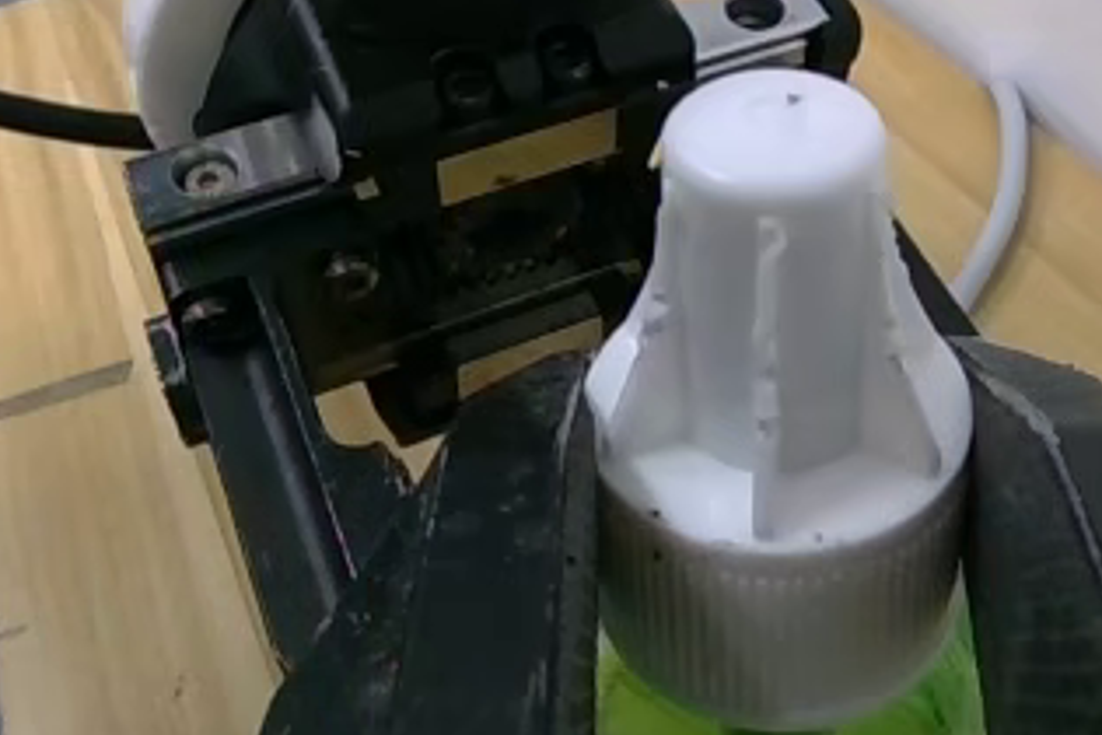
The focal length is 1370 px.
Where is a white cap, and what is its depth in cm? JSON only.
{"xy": [781, 407], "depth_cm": 8.4}
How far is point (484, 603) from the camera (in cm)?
6.9
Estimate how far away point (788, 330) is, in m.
0.081
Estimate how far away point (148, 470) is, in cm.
36.3
